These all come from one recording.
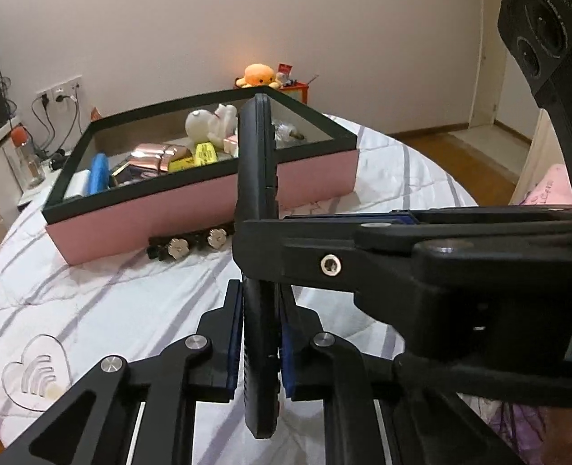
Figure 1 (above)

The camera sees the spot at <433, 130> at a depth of 2.295 metres.
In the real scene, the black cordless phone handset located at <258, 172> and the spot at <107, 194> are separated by 0.139 metres, point to point.
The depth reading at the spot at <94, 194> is 0.167 metres.
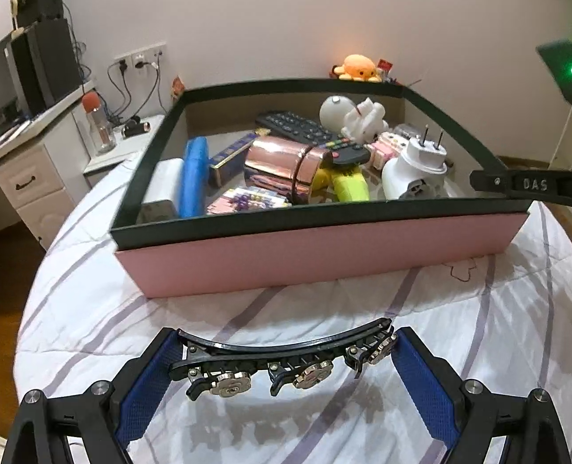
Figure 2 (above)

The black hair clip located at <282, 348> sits 0.097 metres from the camera.
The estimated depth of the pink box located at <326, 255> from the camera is 0.147 metres.
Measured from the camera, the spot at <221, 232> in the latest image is 0.128 metres away.
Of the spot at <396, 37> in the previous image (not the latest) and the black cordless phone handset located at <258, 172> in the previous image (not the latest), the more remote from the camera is the spot at <396, 37> in the previous image (not the latest).
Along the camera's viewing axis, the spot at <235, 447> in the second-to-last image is 0.103 metres out.
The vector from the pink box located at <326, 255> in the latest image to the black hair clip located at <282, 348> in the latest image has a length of 0.063 metres.
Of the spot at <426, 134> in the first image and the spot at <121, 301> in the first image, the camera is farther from the spot at <426, 134> in the first image.
